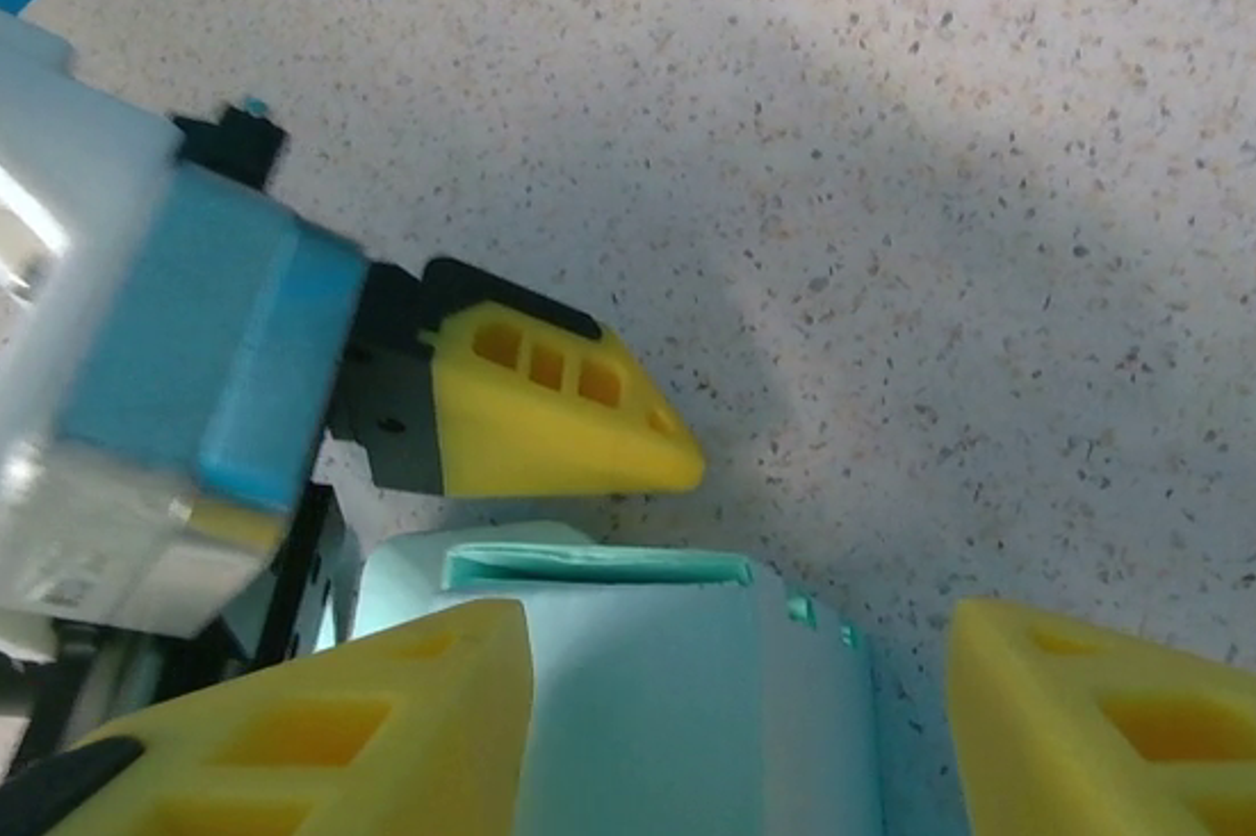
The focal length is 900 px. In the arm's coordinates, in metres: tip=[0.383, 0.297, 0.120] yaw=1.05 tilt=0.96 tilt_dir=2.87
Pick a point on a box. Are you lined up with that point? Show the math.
Box: pixel (653, 714)
Spot straight below the gripper: (778, 655)
Error right in the image ~ -0.015 m
Error up in the image ~ -0.006 m
Image right, in the arm's axes = (cos(yaw), sin(yaw)) = (cos(1.05), sin(1.05)) = (0.498, 0.867)
Image up, in the arm's axes = (-sin(yaw), cos(yaw)) = (-0.867, 0.498)
Move = error right * image right + error up * image up = -0.015 * (0.498, 0.867) + (-0.006) * (-0.867, 0.498) = (-0.002, -0.016) m
Goal = tip + move = (0.383, 0.297) + (-0.002, -0.016) = (0.381, 0.281) m
Length of the move = sqrt((-0.002)**2 + (-0.016)**2) = 0.016 m
Lined up (within 0.02 m)? 0.016 < 0.02, so yes
